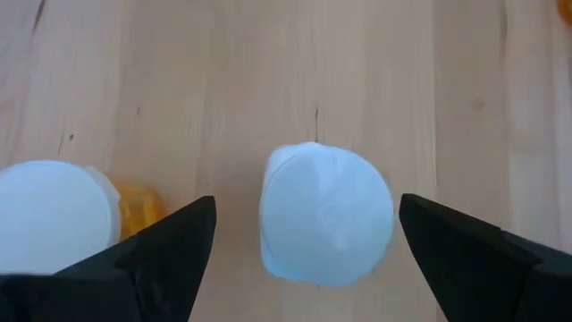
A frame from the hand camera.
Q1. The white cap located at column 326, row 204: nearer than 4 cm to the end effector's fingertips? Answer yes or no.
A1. yes

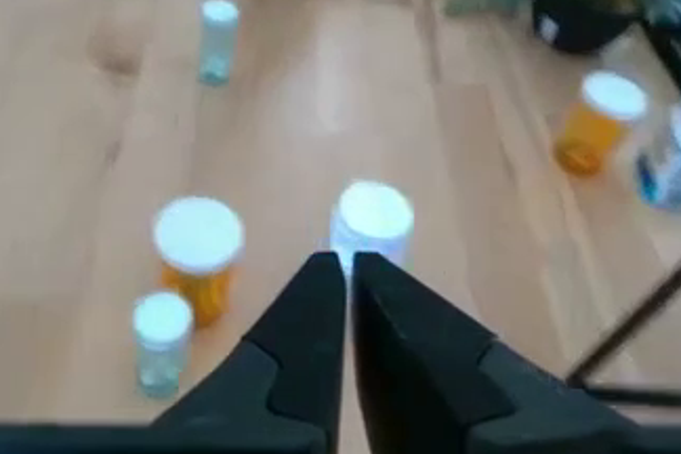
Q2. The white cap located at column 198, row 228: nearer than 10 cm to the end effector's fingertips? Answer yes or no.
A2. no

